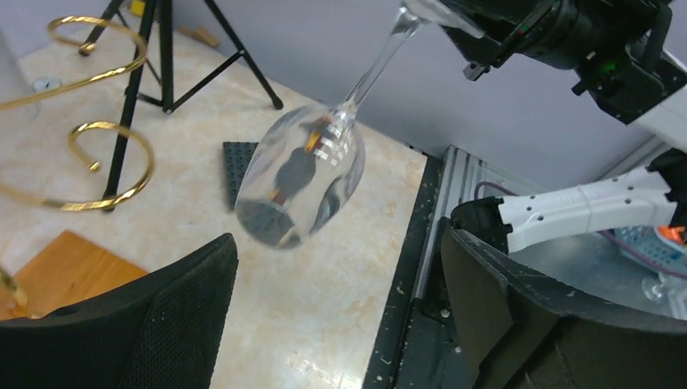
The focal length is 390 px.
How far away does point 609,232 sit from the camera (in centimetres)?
81.9

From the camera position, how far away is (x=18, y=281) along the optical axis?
16.38 inches

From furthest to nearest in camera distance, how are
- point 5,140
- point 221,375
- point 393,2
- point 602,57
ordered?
point 393,2
point 5,140
point 221,375
point 602,57

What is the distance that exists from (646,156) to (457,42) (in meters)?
0.669

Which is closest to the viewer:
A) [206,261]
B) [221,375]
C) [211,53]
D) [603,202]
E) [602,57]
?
[206,261]

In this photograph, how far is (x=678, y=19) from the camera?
0.563 meters

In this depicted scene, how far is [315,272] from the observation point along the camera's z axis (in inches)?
22.01

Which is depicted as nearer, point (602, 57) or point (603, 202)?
point (602, 57)

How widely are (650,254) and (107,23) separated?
1076mm

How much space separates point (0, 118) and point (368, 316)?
1.974 ft

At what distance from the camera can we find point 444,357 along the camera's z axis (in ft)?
1.757

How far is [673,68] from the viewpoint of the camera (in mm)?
310

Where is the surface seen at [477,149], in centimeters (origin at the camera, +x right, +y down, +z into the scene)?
(28.8, -9.6, 82.1)

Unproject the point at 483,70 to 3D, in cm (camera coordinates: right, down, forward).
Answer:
(9.9, -8.8, 27.1)

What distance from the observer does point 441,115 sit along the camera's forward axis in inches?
31.32

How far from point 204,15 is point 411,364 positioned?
78.7 centimetres

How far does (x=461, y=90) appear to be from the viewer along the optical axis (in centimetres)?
74.2

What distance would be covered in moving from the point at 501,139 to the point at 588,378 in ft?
2.594

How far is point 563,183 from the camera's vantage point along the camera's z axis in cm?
80.8

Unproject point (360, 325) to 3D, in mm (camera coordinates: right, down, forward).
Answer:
(23, 181, 531)

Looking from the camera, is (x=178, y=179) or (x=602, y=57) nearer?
(x=602, y=57)

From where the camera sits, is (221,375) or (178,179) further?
(178,179)

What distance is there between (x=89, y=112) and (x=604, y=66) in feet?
2.240
